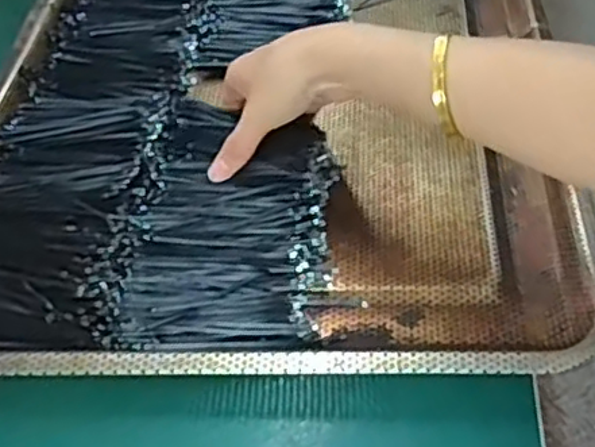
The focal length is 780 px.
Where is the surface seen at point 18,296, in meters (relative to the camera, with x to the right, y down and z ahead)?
(-0.146, 0.037, 0.437)

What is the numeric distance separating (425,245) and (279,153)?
0.108 meters

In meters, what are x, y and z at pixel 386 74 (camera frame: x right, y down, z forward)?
(0.047, -0.079, 0.406)

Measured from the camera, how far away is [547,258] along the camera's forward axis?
0.442 m

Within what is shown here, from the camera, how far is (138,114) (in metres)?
0.527

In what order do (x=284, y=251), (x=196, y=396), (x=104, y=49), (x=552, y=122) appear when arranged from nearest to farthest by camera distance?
(x=552, y=122) → (x=196, y=396) → (x=284, y=251) → (x=104, y=49)

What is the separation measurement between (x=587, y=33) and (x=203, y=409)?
5.785 ft

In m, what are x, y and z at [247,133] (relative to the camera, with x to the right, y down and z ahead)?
(-0.029, -0.054, 0.464)

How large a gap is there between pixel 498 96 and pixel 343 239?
0.144 meters

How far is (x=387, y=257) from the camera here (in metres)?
0.455

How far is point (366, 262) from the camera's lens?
453mm

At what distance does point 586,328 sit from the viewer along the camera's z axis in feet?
1.321

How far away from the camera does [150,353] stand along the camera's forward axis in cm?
41.2

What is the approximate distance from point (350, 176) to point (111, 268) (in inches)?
6.16

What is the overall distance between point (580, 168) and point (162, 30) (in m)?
0.362

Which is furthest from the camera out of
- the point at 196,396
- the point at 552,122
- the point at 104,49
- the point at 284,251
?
the point at 104,49

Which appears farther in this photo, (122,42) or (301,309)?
(122,42)

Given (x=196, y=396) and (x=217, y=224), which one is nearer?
(x=196, y=396)

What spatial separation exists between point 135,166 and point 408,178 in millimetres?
170

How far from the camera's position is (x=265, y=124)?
45.8cm

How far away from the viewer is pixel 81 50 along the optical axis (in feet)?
1.911

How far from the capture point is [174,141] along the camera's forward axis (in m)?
0.504

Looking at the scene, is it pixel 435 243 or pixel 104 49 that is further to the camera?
pixel 104 49
